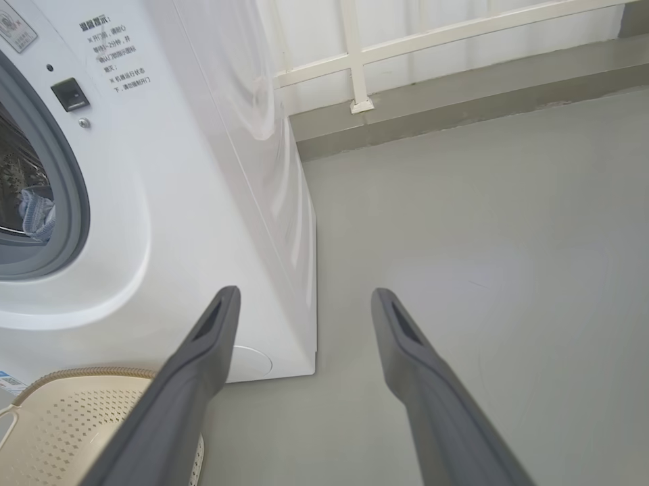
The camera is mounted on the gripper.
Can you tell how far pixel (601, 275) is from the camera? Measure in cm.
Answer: Approx. 53.3 cm.
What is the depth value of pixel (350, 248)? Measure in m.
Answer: Approx. 0.706 m.
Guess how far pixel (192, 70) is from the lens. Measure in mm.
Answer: Approx. 246 mm.
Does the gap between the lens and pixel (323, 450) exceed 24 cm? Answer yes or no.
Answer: Yes.
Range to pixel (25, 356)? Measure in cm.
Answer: Approx. 44.9 cm.
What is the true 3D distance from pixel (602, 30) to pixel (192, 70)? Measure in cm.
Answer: Approx. 133.1 cm.
